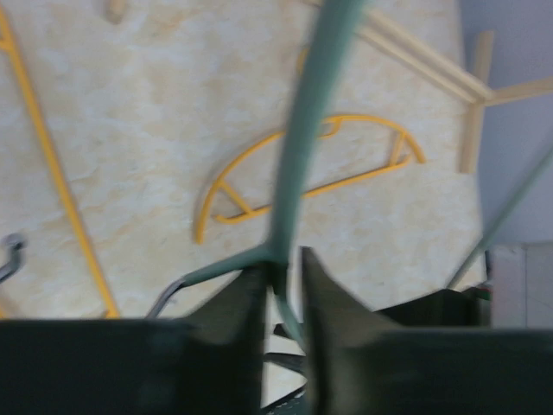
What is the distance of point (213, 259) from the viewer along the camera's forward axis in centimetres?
41.7

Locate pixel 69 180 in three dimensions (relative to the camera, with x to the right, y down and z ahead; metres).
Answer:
(-0.187, -0.025, 0.340)

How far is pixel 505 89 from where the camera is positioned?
62.2 centimetres

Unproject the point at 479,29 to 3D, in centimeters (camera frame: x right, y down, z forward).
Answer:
(38.4, -33.6, 69.0)

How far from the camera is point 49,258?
1.094 ft

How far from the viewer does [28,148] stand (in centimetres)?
32.2

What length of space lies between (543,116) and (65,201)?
749mm

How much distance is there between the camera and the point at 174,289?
38.7 centimetres

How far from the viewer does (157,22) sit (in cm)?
37.7

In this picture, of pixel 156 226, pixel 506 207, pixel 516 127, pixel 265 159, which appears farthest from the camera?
pixel 506 207

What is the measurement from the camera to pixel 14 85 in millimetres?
316

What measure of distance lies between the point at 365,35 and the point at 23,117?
1.419 feet

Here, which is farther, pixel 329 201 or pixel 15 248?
pixel 329 201

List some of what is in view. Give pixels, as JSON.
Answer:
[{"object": "green hanger", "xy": [306, 130]}]

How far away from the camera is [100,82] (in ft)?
1.152

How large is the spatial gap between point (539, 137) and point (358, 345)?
2.584 ft

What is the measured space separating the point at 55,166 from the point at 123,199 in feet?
0.211

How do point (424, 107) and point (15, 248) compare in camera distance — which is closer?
point (15, 248)
